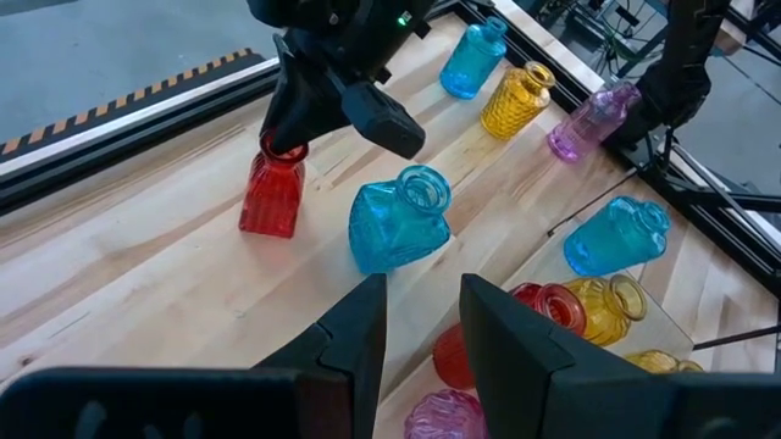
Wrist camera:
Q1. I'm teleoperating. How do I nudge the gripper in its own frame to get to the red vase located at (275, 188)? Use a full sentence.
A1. In gripper coordinates, the offset from the fingertips to the red vase located at (275, 188) is 108 millimeters left, 29 millimeters down and 220 millimeters forward.

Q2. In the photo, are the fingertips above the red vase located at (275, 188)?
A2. No.

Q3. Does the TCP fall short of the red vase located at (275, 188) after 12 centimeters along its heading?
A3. Yes.

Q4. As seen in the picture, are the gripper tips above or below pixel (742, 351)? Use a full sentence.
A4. The gripper tips appear above pixel (742, 351) in the picture.

